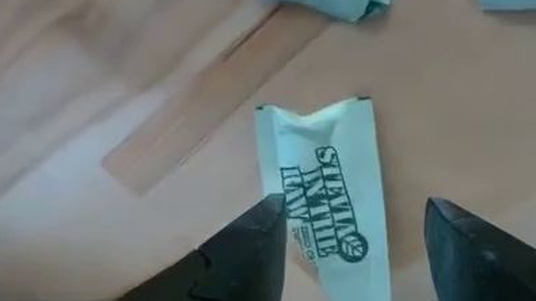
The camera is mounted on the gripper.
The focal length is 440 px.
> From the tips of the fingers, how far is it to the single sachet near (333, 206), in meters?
0.013 m
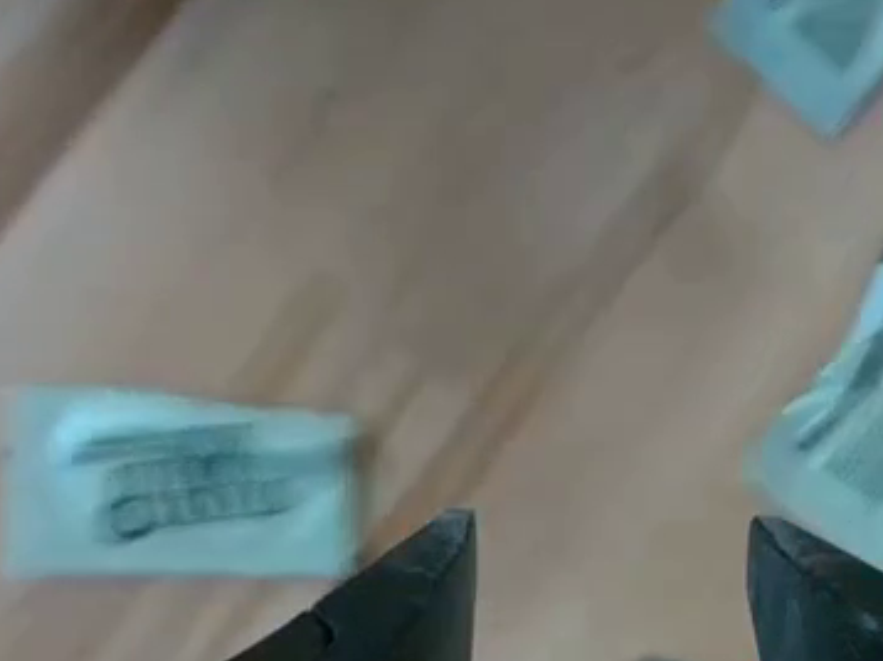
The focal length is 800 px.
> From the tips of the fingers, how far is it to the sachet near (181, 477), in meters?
0.088 m
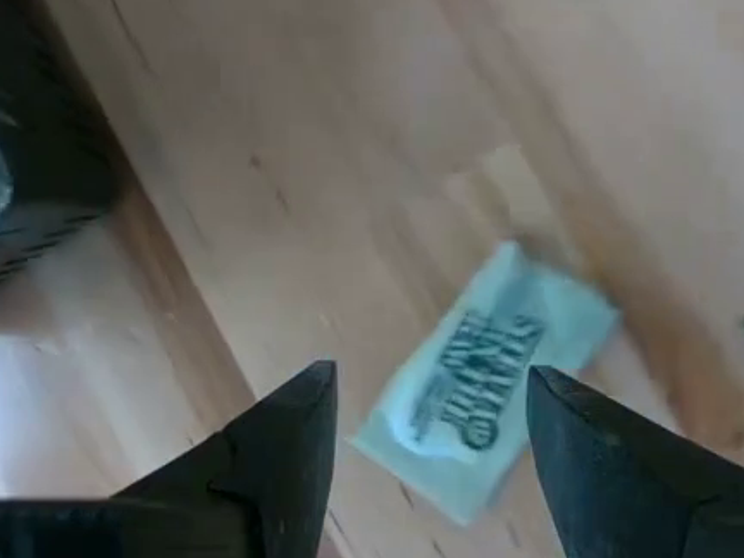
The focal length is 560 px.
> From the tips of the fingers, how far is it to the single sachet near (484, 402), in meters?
0.026 m
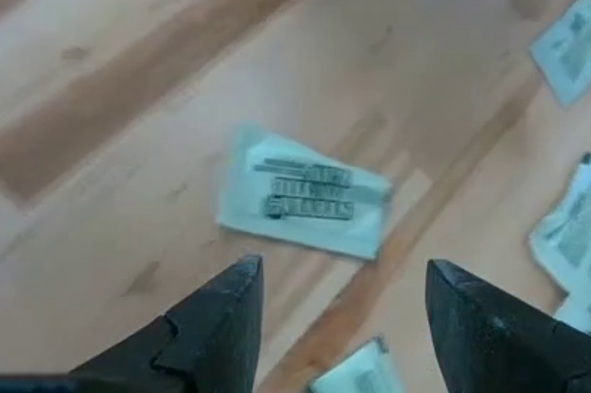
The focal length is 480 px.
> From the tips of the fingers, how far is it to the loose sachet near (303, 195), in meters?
0.062 m
